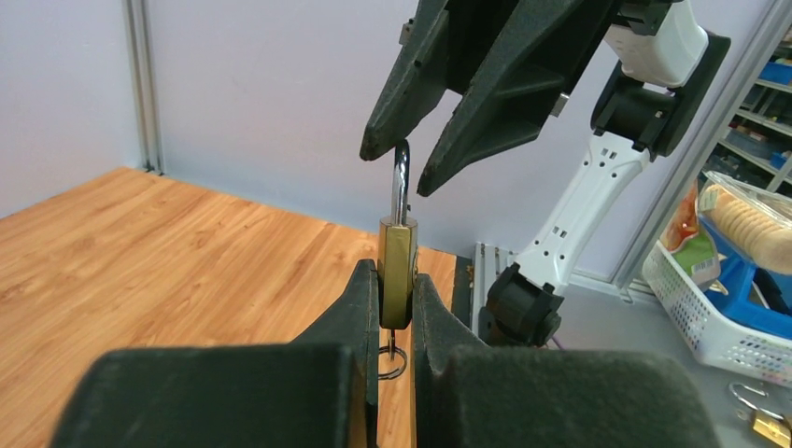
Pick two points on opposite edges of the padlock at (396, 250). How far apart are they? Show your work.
True size ≈ 5.8 cm
Edge pixels: (393, 330), (402, 140)
Size in the image = √((402 − 393)² + (330 − 140)²) = 190 px
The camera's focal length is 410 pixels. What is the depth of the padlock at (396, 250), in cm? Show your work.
Depth = focal length × true size / size in the image = 410 × 5.8 / 190 = 12.5 cm
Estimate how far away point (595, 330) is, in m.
0.68
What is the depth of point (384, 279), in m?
0.12
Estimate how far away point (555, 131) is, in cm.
71.6
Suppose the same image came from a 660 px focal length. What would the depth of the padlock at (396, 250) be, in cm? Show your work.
Depth = focal length × true size / size in the image = 660 × 5.8 / 190 = 20.1 cm
